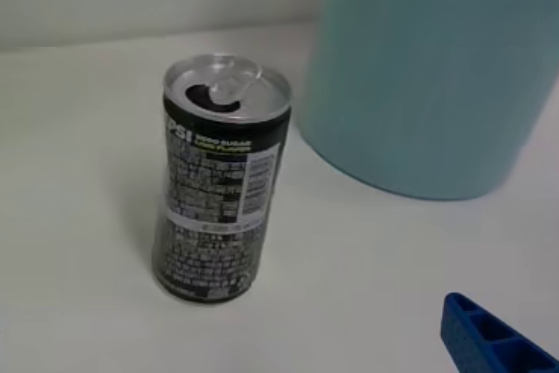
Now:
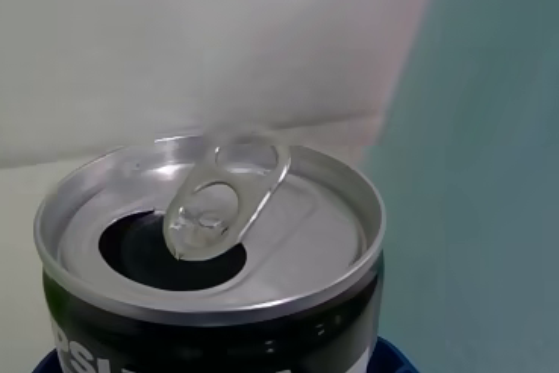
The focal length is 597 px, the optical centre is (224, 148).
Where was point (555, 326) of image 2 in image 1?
[437, 105]
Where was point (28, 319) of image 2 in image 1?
[66, 130]
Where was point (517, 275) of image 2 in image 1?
[405, 66]
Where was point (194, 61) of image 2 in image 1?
out of view
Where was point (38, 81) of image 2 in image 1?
out of view
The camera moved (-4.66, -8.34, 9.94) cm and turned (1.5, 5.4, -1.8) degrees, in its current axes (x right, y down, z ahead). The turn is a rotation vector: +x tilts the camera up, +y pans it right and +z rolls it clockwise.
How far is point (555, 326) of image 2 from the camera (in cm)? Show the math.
Same point in image 1: (437, 105)
Lens distortion: small
Without the rotation = (437, 105) rotated by (-1.5, -5.4, 1.8) degrees = (376, 127)
Parallax in y = 127 − 326 = -199 px
Pixels from centre = 127 − 148 = -21 px
Depth = (focal length × move down − pixels from centre × move ahead) ÷ parallax = (597 × (-8.34) − (-21) × 9.94) ÷ (-199) = (-4978.98 − (-208.74)) ÷ (-199) = -4770.24 ÷ (-199) = 24.0 cm
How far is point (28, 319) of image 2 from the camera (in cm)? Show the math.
Same point in image 1: (66, 130)
Lens distortion: small
Without the rotation = (66, 130) rotated by (-1.5, -5.4, 1.8) degrees = (5, 139)
Parallax in y = 139 − 319 = -180 px
Pixels from centre = 139 − 148 = -9 px
Depth = (focal length × move down − pixels from centre × move ahead) ÷ parallax = (597 × (-8.34) − (-9) × 9.94) ÷ (-180) = (-4978.98 − (-89.46)) ÷ (-180) = -4889.52 ÷ (-180) = 27.2 cm
